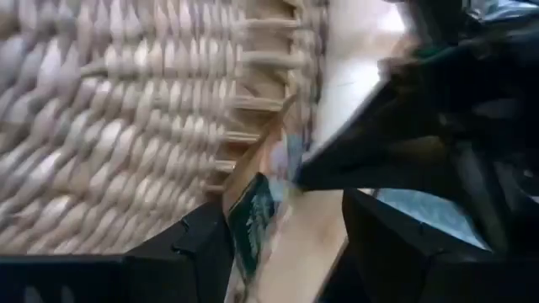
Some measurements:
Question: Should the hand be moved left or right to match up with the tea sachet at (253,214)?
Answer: left

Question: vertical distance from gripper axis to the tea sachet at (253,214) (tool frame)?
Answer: 0.006 m down

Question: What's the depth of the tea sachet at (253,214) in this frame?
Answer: 0.112 m

